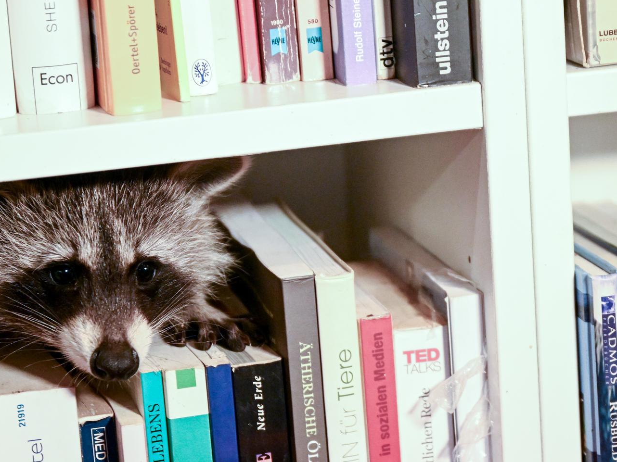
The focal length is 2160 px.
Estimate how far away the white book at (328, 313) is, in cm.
101.0
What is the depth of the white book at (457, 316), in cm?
101.0
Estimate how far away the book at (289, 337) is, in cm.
101.1
